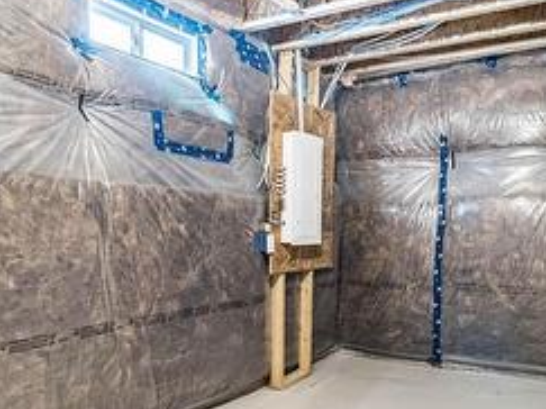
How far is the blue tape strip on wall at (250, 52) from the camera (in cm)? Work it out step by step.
Endpoints: (229, 35), (272, 61)
True size ≈ 31.8 cm
Size in the image = √((272 - 229)² + (61 - 35)²) = 50 px
Focal length ≈ 510 px
Depth = focal length · true size / size in the image = 510 · 31.8 / 50 = 324.4 cm
